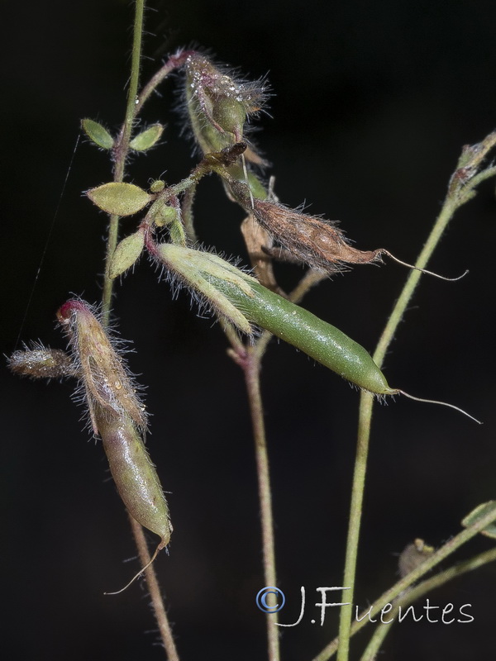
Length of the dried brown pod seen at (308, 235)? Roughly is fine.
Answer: 2 centimeters.
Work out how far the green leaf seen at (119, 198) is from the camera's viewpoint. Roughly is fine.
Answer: 7 centimeters.
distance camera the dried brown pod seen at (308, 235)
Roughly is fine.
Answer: 7 centimeters.
